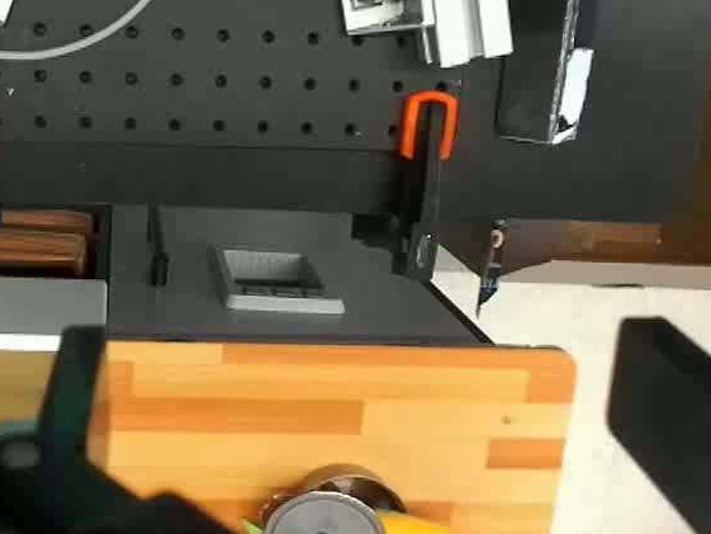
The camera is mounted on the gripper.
> What distance is the tan wooden counter @ 409,405 from the camera at?
The camera is 781 mm from the tan wooden counter @ 409,405.
> From the camera's point of view, is the silver lid @ 299,527 more than 1000 mm away?
No.
> is the spot at pixel 458,511 nearer to camera compared to the spot at pixel 640,184
No.
